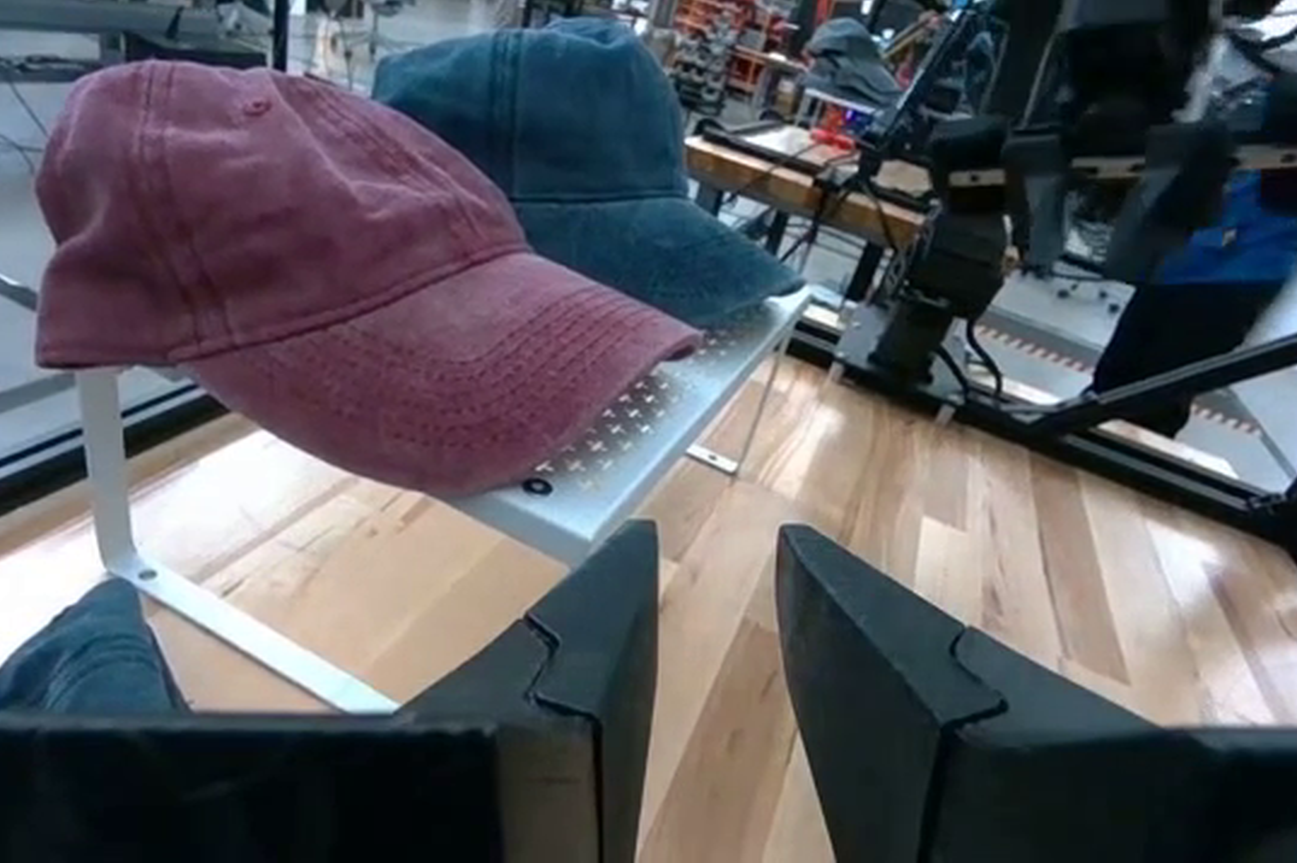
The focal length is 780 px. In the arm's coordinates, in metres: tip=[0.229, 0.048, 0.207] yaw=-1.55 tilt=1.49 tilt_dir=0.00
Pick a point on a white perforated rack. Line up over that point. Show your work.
White perforated rack: at (565, 509)
Spot straight below the gripper: below the picture
Error right in the picture ≈ -0.021 m
Error up in the picture ≈ 0.118 m
Picture right, in the arm's axes = (cos(yaw), sin(yaw)) = (cos(-1.55), sin(-1.55)) = (0.021, -1.000)
Picture up, in the arm's axes = (-sin(yaw), cos(yaw)) = (1.000, 0.021)
Move = error right × picture right + error up × picture up = -0.021 × (0.021, -1.000) + 0.118 × (1.000, 0.021) = (0.118, 0.023) m
Goal = tip + move = (0.229, 0.048) + (0.118, 0.023) = (0.347, 0.071) m
Distance to move = √(0.118² + 0.023²) = 0.120 m
Lined up before the move (within 0.02 m)? 0.120 ≥ 0.02, so no
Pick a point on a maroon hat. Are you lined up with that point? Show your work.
Maroon hat: at (292, 256)
Spot straight below the gripper: below the picture
Error right in the picture ≈ -0.119 m
Error up in the picture ≈ 0.143 m
Picture right, in the arm's axes = (cos(yaw), sin(yaw)) = (cos(-1.55), sin(-1.55)) = (0.021, -1.000)
Picture up, in the arm's axes = (-sin(yaw), cos(yaw)) = (1.000, 0.021)
Move = error right × picture right + error up × picture up = -0.119 × (0.021, -1.000) + 0.143 × (1.000, 0.021) = (0.141, 0.122) m
Goal = tip + move = (0.229, 0.048) + (0.141, 0.122) = (0.370, 0.170) m
Distance to move = √(0.141² + 0.122²) = 0.186 m
Lined up (within 0.02 m)? 0.186 ≥ 0.02, so no
